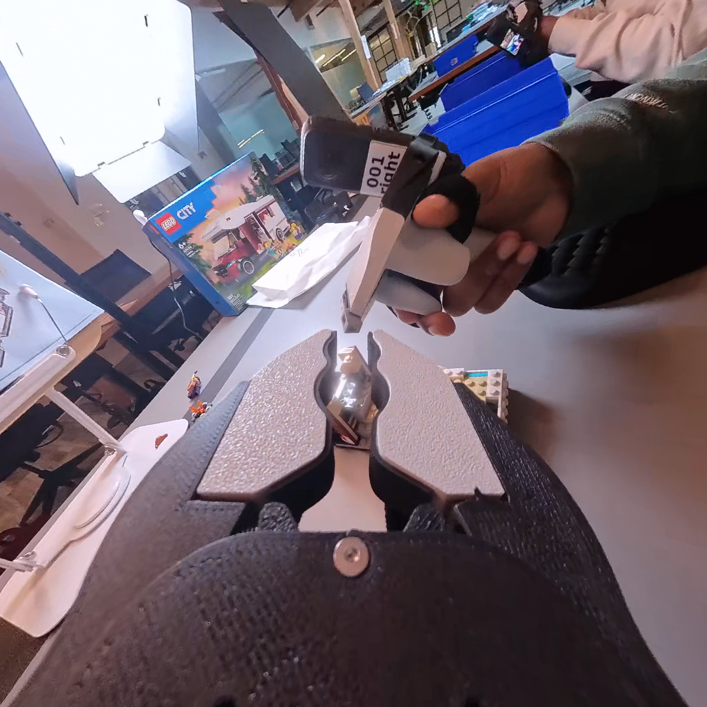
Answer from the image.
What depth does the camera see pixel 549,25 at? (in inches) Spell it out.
twenty-nine inches
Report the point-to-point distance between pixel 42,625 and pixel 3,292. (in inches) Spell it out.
thirteen inches
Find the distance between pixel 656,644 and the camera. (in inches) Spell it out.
five inches
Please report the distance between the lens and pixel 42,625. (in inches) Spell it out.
eleven inches
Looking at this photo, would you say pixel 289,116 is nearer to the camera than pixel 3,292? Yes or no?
no
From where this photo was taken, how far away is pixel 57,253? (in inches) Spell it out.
one hundred forty-nine inches
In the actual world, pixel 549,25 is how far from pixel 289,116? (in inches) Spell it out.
one hundred ninety-seven inches
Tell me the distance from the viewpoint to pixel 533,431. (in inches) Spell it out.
eight inches
